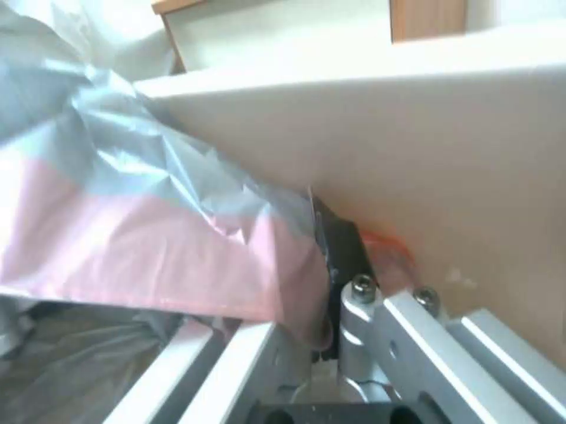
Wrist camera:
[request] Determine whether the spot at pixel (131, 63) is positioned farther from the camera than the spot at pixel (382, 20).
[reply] Yes.
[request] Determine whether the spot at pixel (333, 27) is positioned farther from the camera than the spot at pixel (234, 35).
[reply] No.
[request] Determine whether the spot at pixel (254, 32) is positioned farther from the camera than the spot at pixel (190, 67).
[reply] No.
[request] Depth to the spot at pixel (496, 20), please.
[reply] Approx. 50.3 cm.
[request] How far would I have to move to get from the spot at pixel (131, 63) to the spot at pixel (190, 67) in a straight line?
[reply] Approx. 11.8 cm.
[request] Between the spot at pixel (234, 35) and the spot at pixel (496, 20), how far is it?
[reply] Approx. 46.5 cm.
